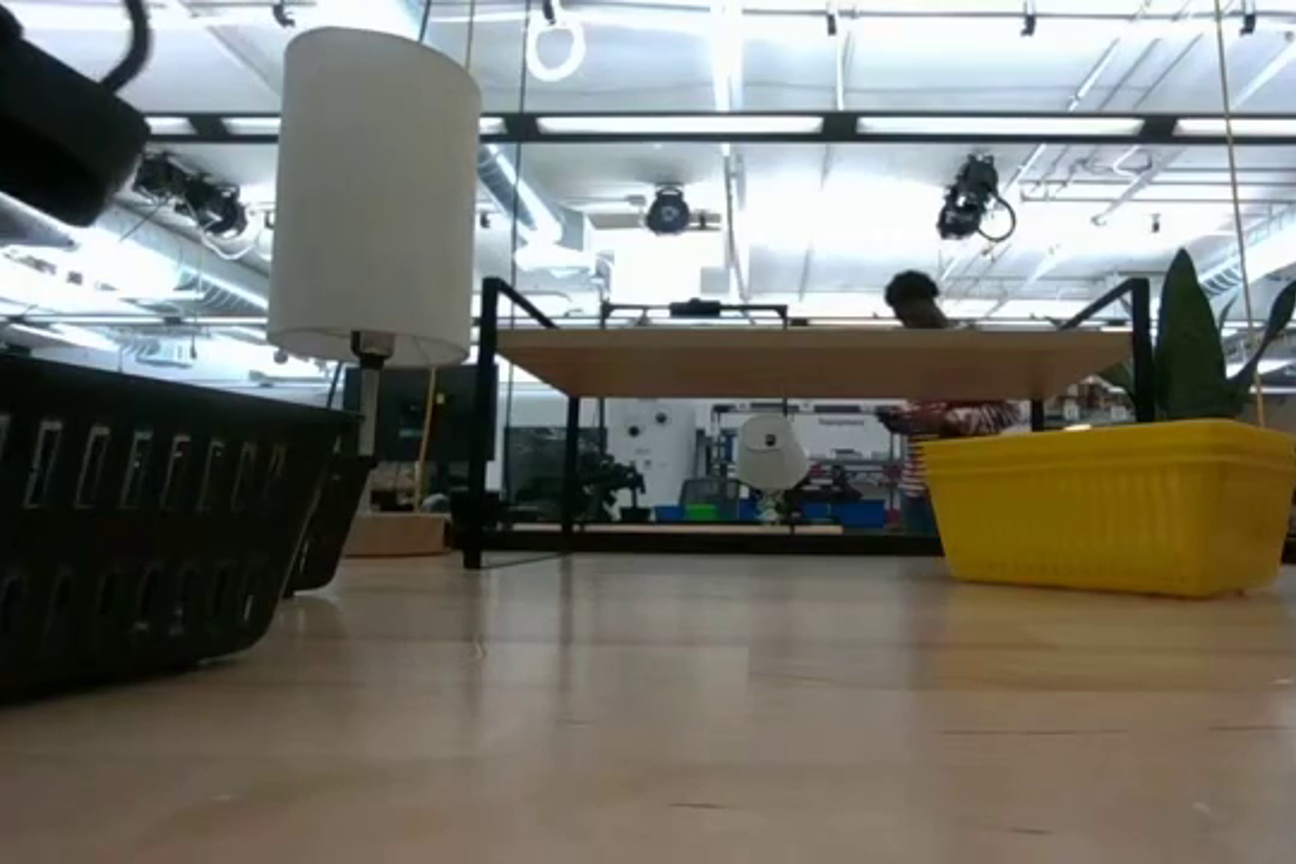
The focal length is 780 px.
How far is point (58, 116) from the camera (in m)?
0.267
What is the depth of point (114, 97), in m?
0.281
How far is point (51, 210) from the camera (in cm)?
29.6
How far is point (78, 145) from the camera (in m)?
0.269
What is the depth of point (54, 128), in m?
0.265
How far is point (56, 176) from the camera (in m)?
0.281
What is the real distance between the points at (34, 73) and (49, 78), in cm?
0.4
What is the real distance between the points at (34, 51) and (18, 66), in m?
0.009
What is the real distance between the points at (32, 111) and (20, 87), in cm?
0.8
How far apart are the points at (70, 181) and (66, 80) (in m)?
0.034
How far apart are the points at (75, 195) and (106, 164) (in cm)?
2.7
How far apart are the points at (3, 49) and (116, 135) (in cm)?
3.6
